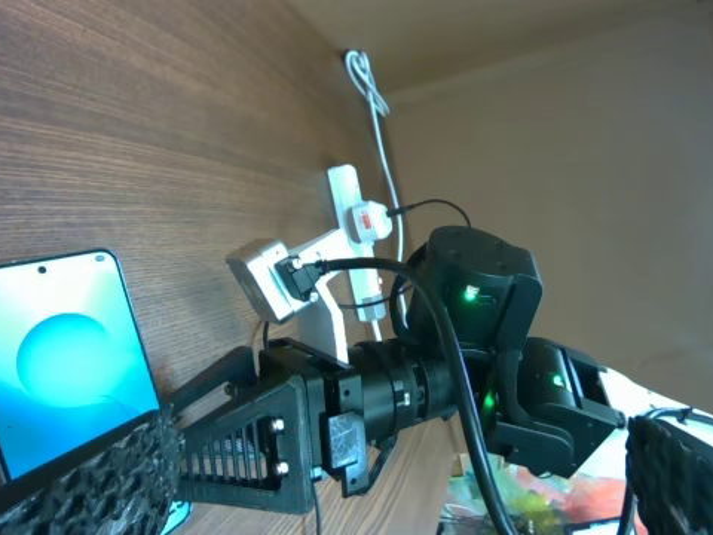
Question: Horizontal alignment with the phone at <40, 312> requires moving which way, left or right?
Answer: left

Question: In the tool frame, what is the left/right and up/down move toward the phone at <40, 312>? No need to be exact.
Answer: 0.16 meters to the left, 0.04 meters down

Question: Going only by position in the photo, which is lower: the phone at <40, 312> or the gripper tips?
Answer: the gripper tips

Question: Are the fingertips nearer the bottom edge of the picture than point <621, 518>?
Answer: no

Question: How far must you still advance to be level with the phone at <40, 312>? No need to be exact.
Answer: 0.11 meters

